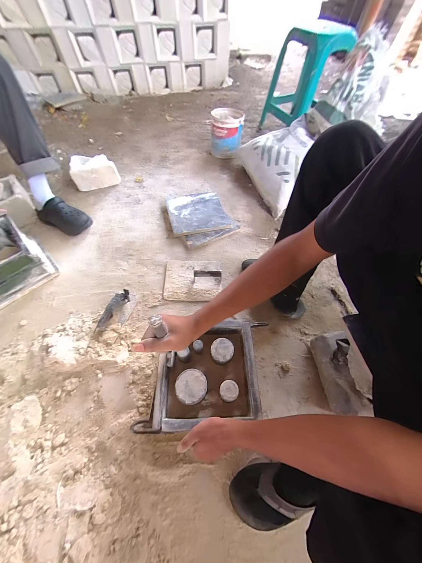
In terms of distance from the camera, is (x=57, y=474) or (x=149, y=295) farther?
(x=149, y=295)

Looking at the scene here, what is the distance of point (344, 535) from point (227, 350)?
323 mm

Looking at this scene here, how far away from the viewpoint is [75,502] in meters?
0.425

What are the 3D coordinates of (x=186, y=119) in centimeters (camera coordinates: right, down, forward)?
(-17.5, -114.3, 143.0)

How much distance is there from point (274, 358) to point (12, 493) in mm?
676

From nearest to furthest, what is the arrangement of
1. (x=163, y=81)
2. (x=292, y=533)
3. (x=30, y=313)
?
(x=292, y=533)
(x=30, y=313)
(x=163, y=81)

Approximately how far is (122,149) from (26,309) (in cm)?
100.4

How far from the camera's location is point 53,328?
0.637 m

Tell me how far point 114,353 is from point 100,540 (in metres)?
0.365

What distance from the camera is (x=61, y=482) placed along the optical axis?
0.450m

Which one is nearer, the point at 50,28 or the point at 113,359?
the point at 113,359

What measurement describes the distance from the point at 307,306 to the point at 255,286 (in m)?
0.417

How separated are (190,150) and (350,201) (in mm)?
1189

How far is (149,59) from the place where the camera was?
4.650 ft

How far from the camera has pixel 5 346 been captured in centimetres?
60.9

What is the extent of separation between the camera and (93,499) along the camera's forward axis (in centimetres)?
43.8

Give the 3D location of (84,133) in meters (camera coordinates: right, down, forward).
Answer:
(-0.771, -0.906, 1.241)

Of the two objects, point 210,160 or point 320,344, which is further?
point 210,160

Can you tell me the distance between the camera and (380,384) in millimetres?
389

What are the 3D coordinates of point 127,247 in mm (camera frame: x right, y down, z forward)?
(-336, -138, 812)

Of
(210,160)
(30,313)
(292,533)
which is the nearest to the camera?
(292,533)

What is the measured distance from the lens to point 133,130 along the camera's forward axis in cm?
130.6

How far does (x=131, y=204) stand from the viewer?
937mm
